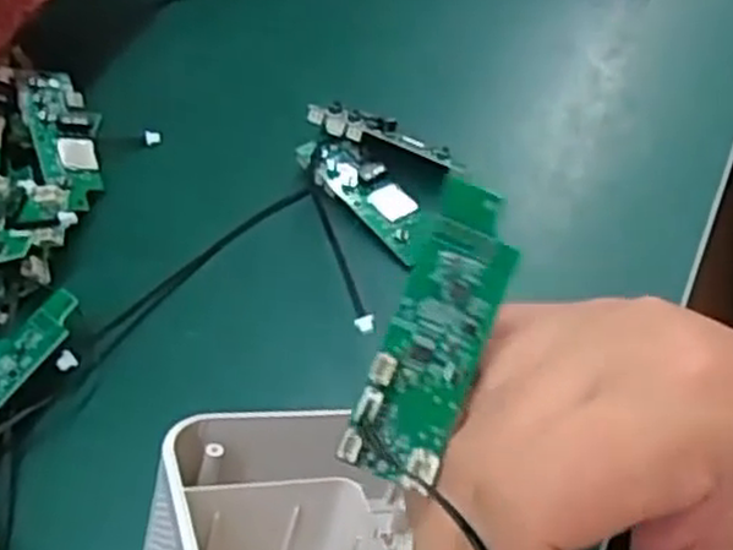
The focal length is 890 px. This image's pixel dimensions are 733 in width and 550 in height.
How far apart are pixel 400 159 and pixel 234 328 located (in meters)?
0.09

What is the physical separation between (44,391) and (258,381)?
0.08 m

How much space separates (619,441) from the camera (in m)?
0.17

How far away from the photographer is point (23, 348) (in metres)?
0.31

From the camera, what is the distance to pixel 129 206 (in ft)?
1.21

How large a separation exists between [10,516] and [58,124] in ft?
0.51

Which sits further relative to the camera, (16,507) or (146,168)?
(146,168)

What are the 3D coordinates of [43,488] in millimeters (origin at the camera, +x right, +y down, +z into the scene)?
(-110, 73, 314)

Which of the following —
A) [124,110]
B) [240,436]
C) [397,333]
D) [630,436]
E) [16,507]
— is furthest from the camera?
[124,110]

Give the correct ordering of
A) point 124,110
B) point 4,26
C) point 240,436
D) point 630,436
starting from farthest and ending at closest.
1. point 124,110
2. point 4,26
3. point 240,436
4. point 630,436

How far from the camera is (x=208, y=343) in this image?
344mm

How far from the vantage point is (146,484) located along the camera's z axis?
328 millimetres

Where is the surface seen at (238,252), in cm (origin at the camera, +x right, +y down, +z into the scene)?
(-5.0, -0.9, 35.4)

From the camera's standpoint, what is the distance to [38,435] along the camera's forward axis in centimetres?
31.7

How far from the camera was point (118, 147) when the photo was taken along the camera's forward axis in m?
0.38

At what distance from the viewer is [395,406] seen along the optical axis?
203mm

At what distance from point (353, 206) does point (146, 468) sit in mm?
125

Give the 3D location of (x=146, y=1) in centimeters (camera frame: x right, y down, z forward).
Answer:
(-10.5, -13.0, 42.7)

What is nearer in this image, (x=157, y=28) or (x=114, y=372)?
(x=114, y=372)

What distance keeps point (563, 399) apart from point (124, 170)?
0.25 metres

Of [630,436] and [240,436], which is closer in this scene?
[630,436]

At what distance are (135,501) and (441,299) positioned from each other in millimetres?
172

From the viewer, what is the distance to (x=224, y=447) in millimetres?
244
